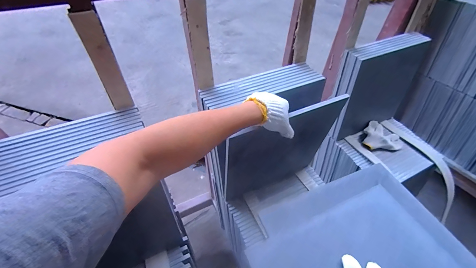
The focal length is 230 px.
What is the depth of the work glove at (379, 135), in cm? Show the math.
Opposite edges: (365, 128), (398, 150)
Real size: about 14.1 cm
Apparent size = sqrt((398 - 365)^2 + (150 - 128)^2) = 40 px
Depth = focal length * real size / apparent size = 230 * 14.1 / 40 = 81.1 cm
